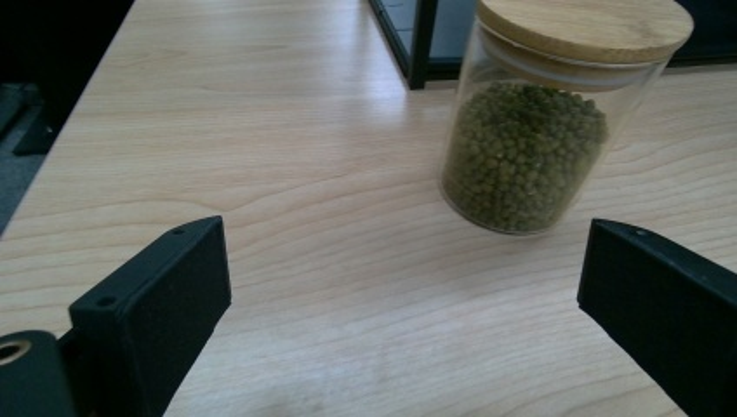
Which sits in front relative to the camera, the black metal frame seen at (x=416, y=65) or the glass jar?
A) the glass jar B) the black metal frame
A)
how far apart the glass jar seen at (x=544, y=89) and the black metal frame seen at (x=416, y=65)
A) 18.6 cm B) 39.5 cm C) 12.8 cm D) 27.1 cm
C)
